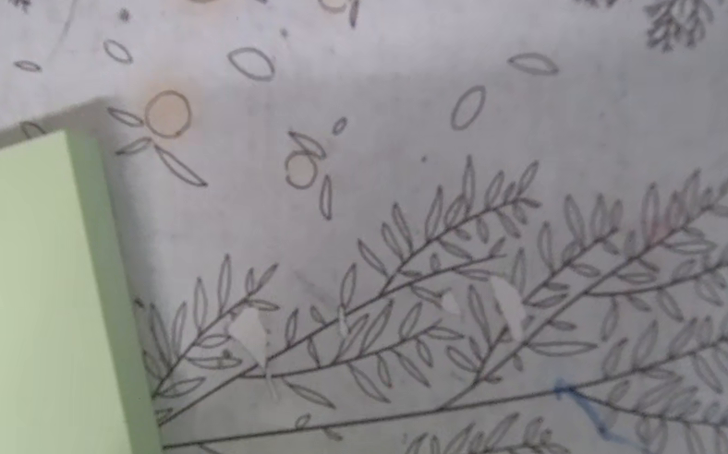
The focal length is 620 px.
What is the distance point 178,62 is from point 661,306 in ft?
0.303

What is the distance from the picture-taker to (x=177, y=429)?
11.2cm

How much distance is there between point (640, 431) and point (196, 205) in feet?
0.280

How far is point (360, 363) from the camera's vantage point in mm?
108

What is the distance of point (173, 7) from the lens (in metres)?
0.116

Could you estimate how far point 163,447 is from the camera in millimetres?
112

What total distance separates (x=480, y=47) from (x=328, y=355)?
56mm

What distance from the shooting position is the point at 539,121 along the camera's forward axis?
10.7cm

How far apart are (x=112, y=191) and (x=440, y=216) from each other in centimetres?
6.1

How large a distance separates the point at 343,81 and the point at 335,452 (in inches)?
2.41

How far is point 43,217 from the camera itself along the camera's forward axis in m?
0.107

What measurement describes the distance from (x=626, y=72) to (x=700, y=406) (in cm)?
5.2

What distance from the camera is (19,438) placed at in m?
0.104

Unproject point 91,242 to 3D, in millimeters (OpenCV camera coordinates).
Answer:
(-48, 3, 108)

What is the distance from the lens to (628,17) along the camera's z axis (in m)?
0.106

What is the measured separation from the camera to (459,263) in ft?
0.352

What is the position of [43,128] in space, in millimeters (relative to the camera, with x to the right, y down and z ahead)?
(-61, -17, 118)

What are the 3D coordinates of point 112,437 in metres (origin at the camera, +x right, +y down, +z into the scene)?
(-0.044, 0.034, 0.103)
